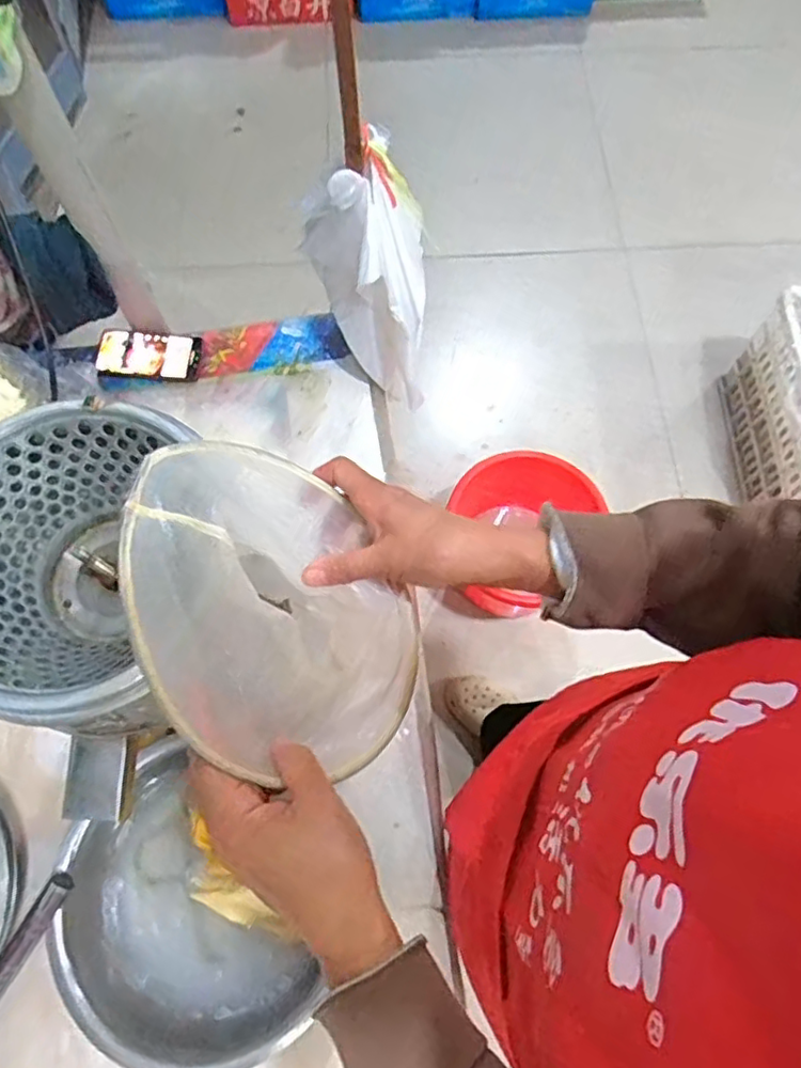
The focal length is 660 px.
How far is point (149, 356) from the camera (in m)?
1.01
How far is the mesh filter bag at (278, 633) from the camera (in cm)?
41.5
